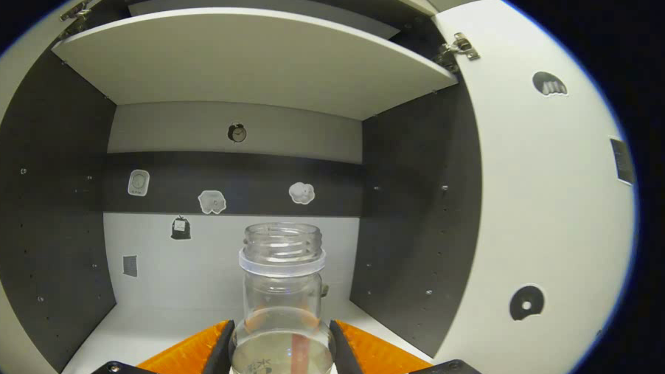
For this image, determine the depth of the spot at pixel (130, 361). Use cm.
12.1 cm.

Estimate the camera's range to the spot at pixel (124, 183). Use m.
0.269 m.

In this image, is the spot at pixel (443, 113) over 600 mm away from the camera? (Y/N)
N.

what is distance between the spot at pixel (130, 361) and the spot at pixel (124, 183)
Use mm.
309 mm.

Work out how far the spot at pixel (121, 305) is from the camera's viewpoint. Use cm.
23.9 cm.

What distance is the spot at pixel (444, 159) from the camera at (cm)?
28.5 cm.

